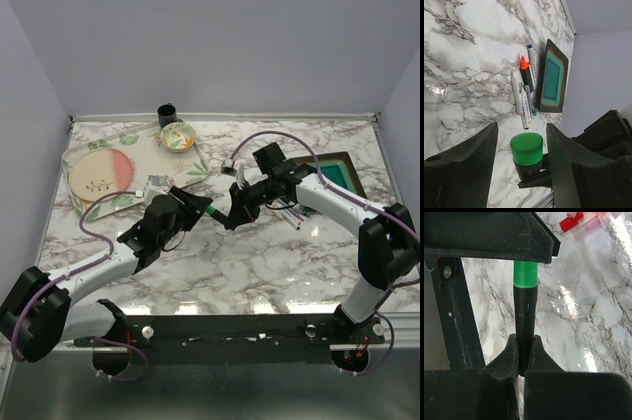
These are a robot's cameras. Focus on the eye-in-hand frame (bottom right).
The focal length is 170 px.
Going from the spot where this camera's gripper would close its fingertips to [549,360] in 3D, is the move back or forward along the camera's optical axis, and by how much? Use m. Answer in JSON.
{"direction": "back", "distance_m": 0.059}

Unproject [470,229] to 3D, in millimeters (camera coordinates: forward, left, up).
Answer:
(87, 29, 44)

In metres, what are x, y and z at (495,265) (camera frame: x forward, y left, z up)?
(0.334, 0.063, 0.098)

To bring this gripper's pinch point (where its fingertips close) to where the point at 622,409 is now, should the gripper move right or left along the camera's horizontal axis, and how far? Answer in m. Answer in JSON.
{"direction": "right", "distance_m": 0.017}

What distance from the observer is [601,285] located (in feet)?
0.746

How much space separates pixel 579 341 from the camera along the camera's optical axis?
246 millimetres

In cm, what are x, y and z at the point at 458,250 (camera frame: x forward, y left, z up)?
(8.8, 3.5, 3.4)

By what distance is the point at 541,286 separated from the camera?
27.9 centimetres

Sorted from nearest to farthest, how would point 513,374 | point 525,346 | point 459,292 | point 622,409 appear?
point 622,409 < point 513,374 < point 525,346 < point 459,292

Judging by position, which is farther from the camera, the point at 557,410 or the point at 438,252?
the point at 438,252

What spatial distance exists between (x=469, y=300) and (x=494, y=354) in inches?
5.25

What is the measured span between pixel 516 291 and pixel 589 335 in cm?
16.4

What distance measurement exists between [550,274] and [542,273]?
0.050ft

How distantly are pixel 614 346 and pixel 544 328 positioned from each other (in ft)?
0.351

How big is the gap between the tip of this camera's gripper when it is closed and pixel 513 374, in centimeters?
7.7

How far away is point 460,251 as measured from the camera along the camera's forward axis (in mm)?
88

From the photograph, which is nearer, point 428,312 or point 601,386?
point 601,386

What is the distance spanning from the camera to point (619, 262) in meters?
0.215

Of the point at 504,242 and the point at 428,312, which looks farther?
the point at 428,312

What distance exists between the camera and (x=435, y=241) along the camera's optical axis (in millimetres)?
91

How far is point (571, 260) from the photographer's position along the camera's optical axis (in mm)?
250

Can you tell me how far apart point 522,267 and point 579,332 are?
172mm

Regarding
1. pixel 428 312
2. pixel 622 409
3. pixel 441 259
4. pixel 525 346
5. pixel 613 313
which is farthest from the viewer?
pixel 428 312

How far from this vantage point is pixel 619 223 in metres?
0.214

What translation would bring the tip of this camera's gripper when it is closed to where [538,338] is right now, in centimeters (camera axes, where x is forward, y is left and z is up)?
(-1.4, -0.9, 0.3)

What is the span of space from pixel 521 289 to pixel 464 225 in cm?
4.6

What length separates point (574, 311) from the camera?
0.817ft
